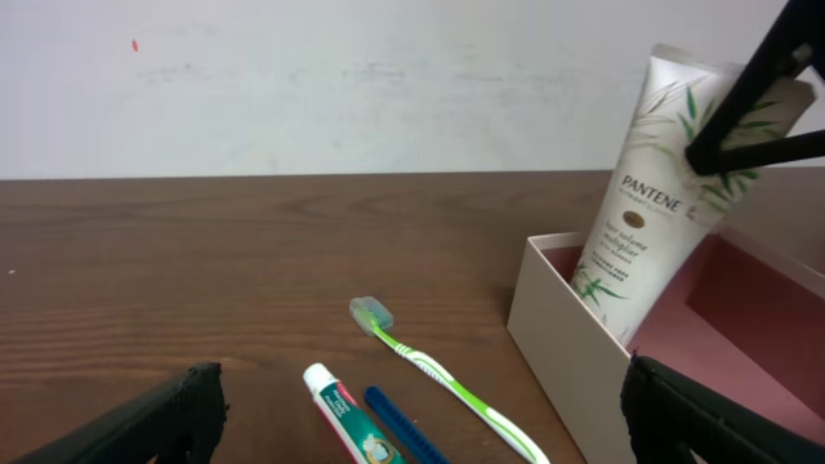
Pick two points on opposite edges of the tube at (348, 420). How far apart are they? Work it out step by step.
Real size ≈ 2.0 cm
Opposite edges: (335, 431), (362, 409)
Size in the image = √((362 - 335)² + (431 - 409)²) = 35 px
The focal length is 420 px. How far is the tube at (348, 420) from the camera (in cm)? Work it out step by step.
Distance from the camera = focal length × real size / size in the image = 420 × 2.0 / 35 = 24.0 cm
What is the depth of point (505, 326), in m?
0.36
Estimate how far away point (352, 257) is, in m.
0.44
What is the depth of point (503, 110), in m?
0.61
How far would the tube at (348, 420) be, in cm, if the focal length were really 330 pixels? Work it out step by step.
Distance from the camera = focal length × real size / size in the image = 330 × 2.0 / 35 = 18.9 cm
